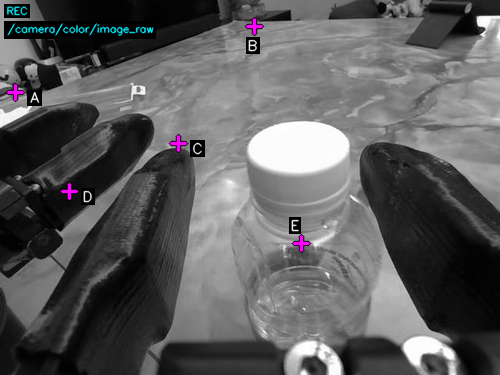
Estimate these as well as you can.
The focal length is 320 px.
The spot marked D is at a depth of 5 inches.
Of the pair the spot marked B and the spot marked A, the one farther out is the spot marked A.
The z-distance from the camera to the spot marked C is 16 inches.
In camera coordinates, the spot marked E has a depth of 4 inches.
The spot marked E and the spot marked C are 13 inches apart.
